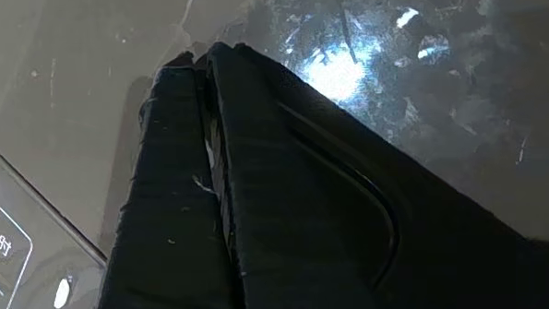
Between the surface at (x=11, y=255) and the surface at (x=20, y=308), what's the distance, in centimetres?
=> Around 1.6 centimetres
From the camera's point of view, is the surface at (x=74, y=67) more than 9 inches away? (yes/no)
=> No
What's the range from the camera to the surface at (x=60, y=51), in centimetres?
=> Around 16.9 centimetres
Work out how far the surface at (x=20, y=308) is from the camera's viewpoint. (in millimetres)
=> Around 175 millimetres
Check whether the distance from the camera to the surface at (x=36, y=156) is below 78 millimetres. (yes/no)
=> No
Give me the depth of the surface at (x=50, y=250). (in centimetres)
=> Around 17.1 centimetres
